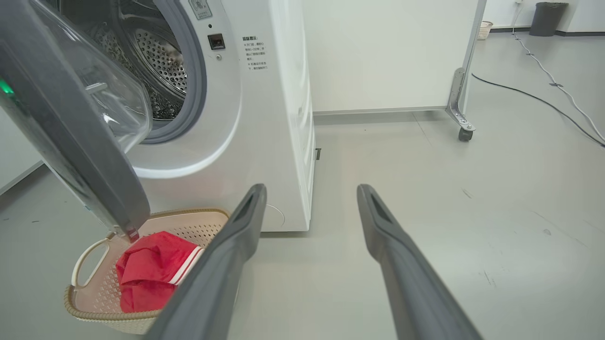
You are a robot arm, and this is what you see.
the washing machine at x=269, y=117 depth (from camera) ... 38.8 cm
greater camera distance (the clothes at x=146, y=276, point x=345, y=154) ... Point x=345, y=154
point x=471, y=274 distance from lens ... 48.1 cm
point x=209, y=138 depth ... 44.1 cm
nearest pick (point x=258, y=58, point x=348, y=166) ... Point x=258, y=58
3D dist the clothes at x=146, y=276 to the washing machine at x=269, y=117 ... 36.2 cm
point x=244, y=55 depth estimate ... 33.0 cm
